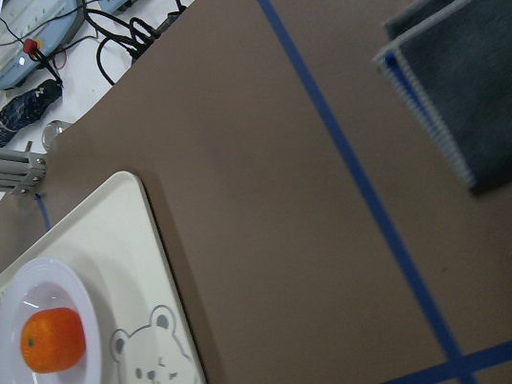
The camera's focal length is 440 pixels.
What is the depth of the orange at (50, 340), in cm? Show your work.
Physical size ≈ 7.0 cm
Edge pixels: (20, 346), (83, 334)
Size in pixels = √((83 - 20)² + (346 - 334)²) = 64 px
Depth = focal length × physical size / size in pixels = 440 × 7.0 / 64 = 48.1 cm
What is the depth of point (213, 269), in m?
0.41
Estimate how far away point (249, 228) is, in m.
0.39
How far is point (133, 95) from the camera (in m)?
0.52
